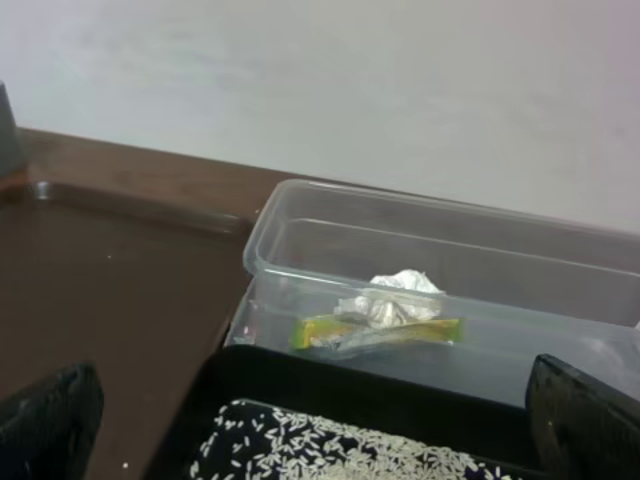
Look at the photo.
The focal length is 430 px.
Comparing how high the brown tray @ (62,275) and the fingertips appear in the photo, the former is higher.
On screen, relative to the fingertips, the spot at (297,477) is lower.
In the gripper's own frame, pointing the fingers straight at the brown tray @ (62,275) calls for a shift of 211 millimeters left and 112 millimeters down.
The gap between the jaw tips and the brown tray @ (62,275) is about 346 millimeters.
